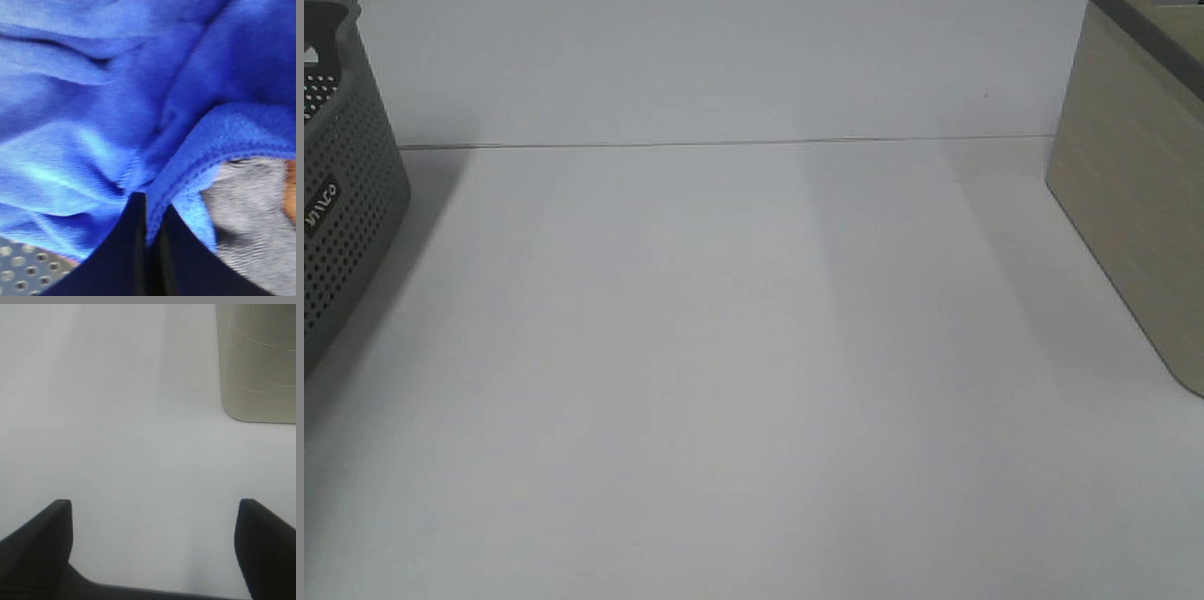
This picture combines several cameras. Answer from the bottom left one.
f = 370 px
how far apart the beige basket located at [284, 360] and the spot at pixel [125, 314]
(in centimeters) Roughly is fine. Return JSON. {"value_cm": 24}
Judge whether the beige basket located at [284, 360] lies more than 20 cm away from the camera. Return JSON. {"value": true}
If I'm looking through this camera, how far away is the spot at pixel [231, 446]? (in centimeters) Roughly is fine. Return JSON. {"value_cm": 38}
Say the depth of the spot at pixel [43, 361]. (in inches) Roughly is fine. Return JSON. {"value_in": 17}
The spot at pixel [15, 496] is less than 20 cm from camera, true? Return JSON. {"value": false}
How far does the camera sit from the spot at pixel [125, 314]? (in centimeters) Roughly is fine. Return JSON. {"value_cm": 48}
